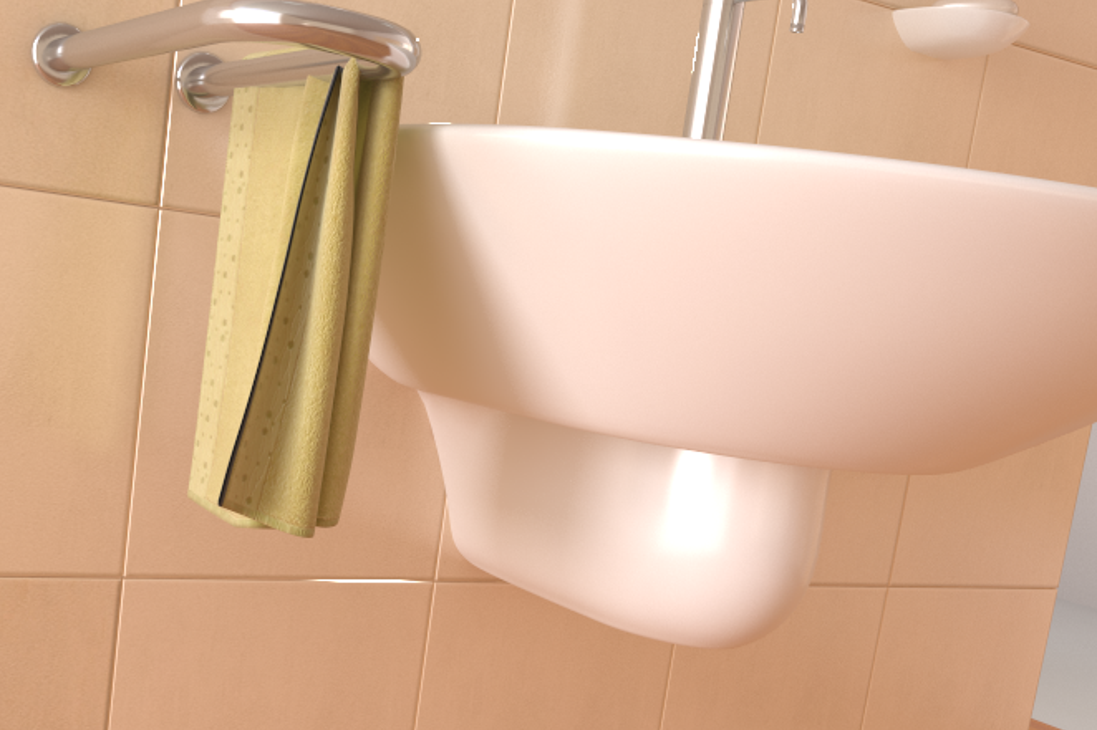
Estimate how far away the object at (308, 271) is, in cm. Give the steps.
Edge pixels: (345, 61), (289, 534)
Physical span: about 29.5 cm
Span in the image = sqrt((345 - 289)^2 + (534 - 61)^2) = 476 px
Focal length: about 1470 px
Distance = focal length * physical span / span in the image = 1470 * 29.5 / 476 = 91.1 cm
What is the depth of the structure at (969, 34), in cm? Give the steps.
Edge pixels: (898, 34), (1028, 25)
Physical span: about 11.7 cm
Span in the image = sqrt((1028 - 898)^2 + (34 - 25)^2) = 130 px
Distance = focal length * physical span / span in the image = 1470 * 11.7 / 130 = 132.3 cm
